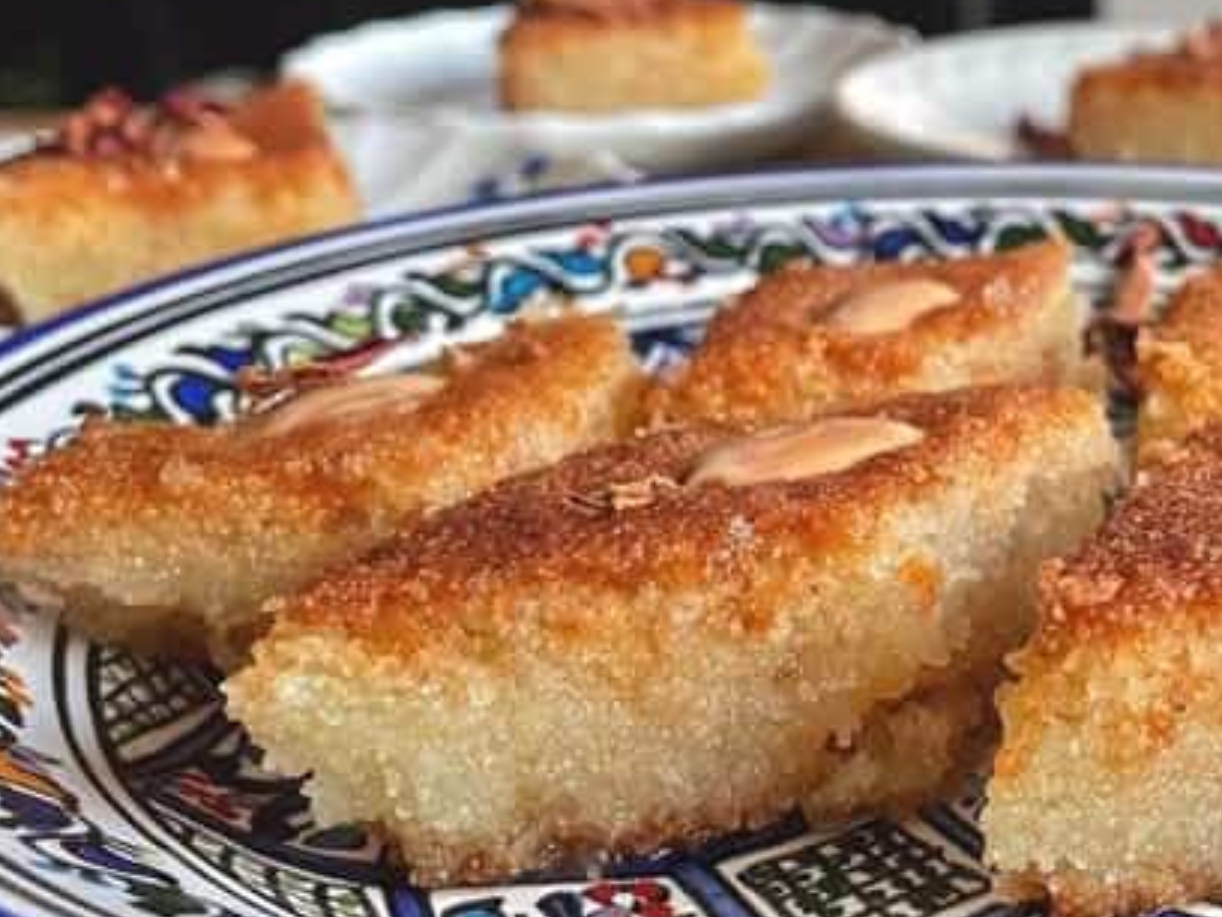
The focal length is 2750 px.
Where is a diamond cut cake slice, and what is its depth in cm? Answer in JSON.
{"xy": [684, 636], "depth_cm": 26.5}
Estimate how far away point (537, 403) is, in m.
0.31
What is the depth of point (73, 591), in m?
0.29
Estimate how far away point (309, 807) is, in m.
0.27
